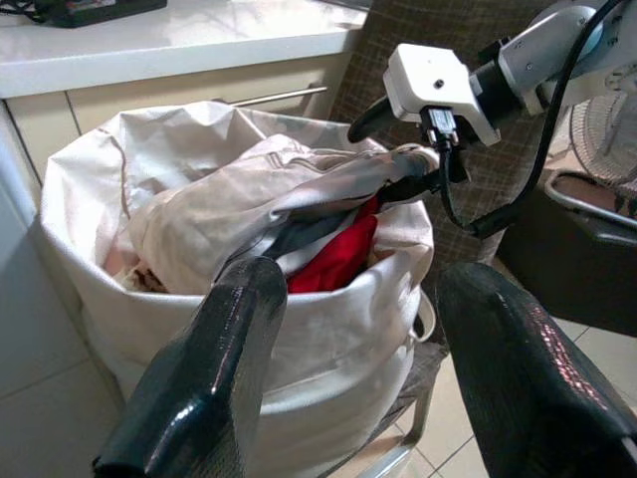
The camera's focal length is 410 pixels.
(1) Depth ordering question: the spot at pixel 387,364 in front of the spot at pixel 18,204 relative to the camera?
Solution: No.
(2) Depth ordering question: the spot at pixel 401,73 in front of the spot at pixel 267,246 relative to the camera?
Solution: Yes.
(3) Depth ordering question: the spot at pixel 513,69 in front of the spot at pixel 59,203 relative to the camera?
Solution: Yes.
